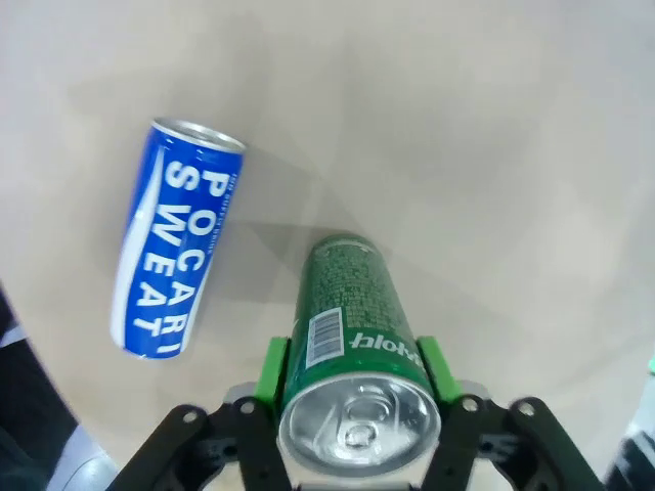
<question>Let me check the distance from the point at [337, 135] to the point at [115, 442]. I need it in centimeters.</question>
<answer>34.3 cm</answer>
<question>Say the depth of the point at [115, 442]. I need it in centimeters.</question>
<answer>29.0 cm</answer>
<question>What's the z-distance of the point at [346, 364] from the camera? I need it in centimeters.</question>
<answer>10.4 cm</answer>
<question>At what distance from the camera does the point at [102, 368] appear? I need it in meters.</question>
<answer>0.257 m</answer>
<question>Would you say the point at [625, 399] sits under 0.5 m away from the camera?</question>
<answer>Yes</answer>
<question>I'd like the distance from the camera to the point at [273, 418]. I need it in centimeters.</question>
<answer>10.2 cm</answer>
